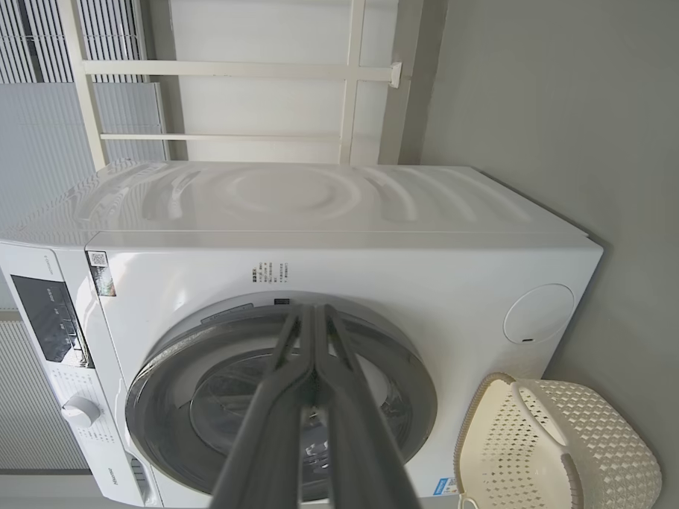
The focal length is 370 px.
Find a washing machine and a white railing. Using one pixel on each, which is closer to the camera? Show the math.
Washing machine: at (162, 267), depth ≈ 44.3 cm
White railing: at (351, 73), depth ≈ 108.3 cm
Depths: 44.3 < 108.3
Closer: washing machine
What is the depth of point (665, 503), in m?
0.401
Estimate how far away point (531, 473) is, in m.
0.611
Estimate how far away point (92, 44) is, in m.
1.051
